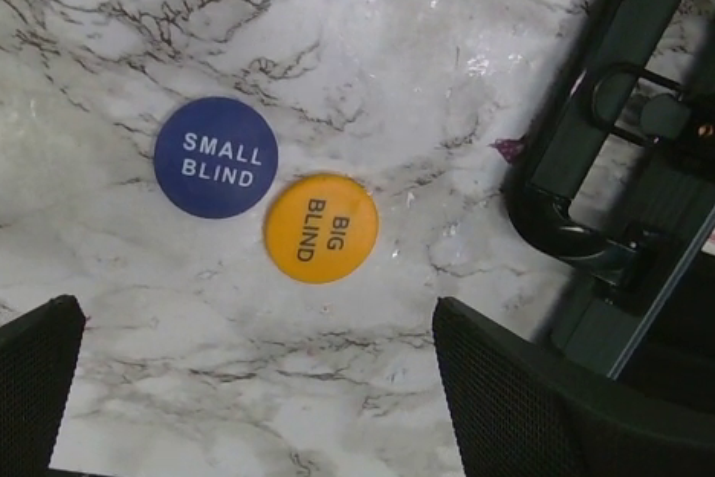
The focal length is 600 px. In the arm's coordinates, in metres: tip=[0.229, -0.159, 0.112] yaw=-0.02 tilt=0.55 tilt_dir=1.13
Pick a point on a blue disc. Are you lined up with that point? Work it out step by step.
Blue disc: pixel (214, 158)
Spot straight below the gripper: (207, 195)
Error right in the picture: about 0.003 m
Error up in the picture: about 0.015 m
Picture right, in the arm's axes = (cos(yaw), sin(yaw)) = (cos(-0.02), sin(-0.02)) = (1.000, -0.020)
Picture up, in the arm's axes = (-sin(yaw), cos(yaw)) = (0.020, 1.000)
Move = error right * picture right + error up * picture up = 0.003 * (1.000, -0.020) + 0.015 * (0.020, 1.000) = (0.003, 0.015) m
Goal = tip + move = (0.229, -0.159) + (0.003, 0.015) = (0.232, -0.144) m
Length of the move = sqrt(0.003^2 + 0.015^2) = 0.015 m
Lined up (within 0.02 m)? 0.015 < 0.02, so yes
